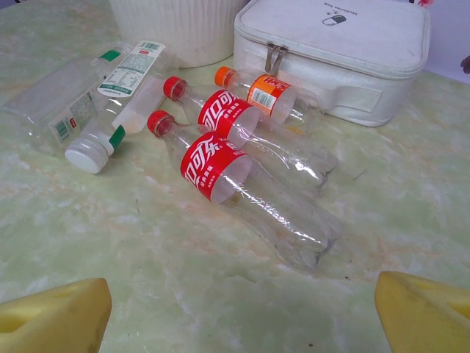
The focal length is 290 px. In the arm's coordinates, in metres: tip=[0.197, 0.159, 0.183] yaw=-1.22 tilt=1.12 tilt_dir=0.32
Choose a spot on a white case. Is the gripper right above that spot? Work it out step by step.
White case: at (338, 51)
Spot straight below the gripper: below the picture
Offset right in the picture ~ 0.129 m
Offset up in the picture ~ 0.309 m
Picture right, in the arm's axes = (cos(yaw), sin(yaw)) = (cos(-1.22), sin(-1.22)) = (0.344, -0.939)
Picture up, in the arm's axes = (-sin(yaw), cos(yaw)) = (0.939, 0.344)
Move = offset right * picture right + offset up * picture up = 0.129 * (0.344, -0.939) + 0.309 * (0.939, 0.344) = (0.335, -0.015) m
New position = tip + move = (0.197, 0.159) + (0.335, -0.015) = (0.532, 0.144) m
Distance to move = sqrt(0.335**2 + (-0.015)**2) = 0.335 m
Lined up (within 0.02 m)? 0.335 >= 0.02, so no
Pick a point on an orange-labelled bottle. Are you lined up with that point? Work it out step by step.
Orange-labelled bottle: at (268, 91)
Spot straight below the gripper: below the picture
Offset right in the picture ~ 0.043 m
Offset up in the picture ~ 0.274 m
Picture right, in the arm's axes = (cos(yaw), sin(yaw)) = (cos(-1.22), sin(-1.22)) = (0.344, -0.939)
Picture up, in the arm's axes = (-sin(yaw), cos(yaw)) = (0.939, 0.344)
Move = offset right * picture right + offset up * picture up = 0.043 * (0.344, -0.939) + 0.274 * (0.939, 0.344) = (0.272, 0.054) m
New position = tip + move = (0.197, 0.159) + (0.272, 0.054) = (0.469, 0.213) m
Distance to move = sqrt(0.272**2 + 0.054**2) = 0.277 m
Lined up (within 0.02 m)? 0.277 >= 0.02, so no
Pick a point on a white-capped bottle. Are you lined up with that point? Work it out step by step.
White-capped bottle: at (118, 110)
Spot straight below the gripper: below the picture
Offset right in the picture ~ -0.132 m
Offset up in the picture ~ 0.236 m
Picture right, in the arm's axes = (cos(yaw), sin(yaw)) = (cos(-1.22), sin(-1.22)) = (0.344, -0.939)
Picture up, in the arm's axes = (-sin(yaw), cos(yaw)) = (0.939, 0.344)
Move = offset right * picture right + offset up * picture up = -0.132 * (0.344, -0.939) + 0.236 * (0.939, 0.344) = (0.176, 0.205) m
New position = tip + move = (0.197, 0.159) + (0.176, 0.205) = (0.373, 0.364) m
Distance to move = sqrt(0.176**2 + 0.205**2) = 0.270 m
Lined up (within 0.02 m)? 0.270 >= 0.02, so no
